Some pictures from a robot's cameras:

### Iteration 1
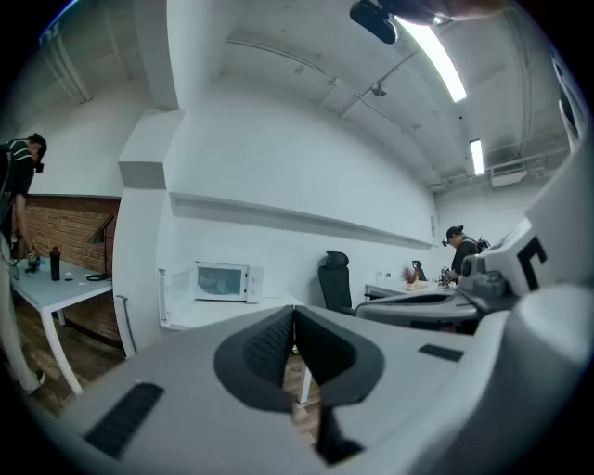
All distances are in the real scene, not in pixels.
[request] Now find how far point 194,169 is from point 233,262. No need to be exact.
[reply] 79 centimetres
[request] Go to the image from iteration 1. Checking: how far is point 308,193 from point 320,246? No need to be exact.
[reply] 56 centimetres
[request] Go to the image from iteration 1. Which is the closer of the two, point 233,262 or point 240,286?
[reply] point 240,286

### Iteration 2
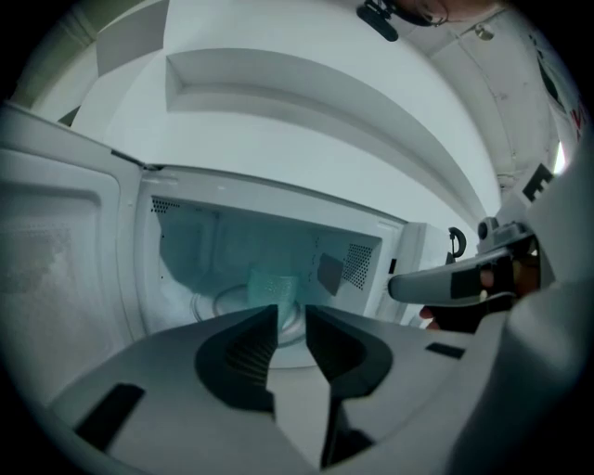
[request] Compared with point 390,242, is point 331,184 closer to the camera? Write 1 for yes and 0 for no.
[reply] 0
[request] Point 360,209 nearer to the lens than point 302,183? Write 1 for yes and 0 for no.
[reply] 1
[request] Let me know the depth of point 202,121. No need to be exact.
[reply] 32 centimetres
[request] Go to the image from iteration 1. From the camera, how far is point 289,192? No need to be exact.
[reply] 116 centimetres
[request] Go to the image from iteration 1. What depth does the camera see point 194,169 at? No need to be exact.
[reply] 85 centimetres
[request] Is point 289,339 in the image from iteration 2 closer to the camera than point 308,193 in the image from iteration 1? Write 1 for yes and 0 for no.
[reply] 1
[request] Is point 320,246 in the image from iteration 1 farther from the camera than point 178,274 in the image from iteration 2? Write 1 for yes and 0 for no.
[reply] 1
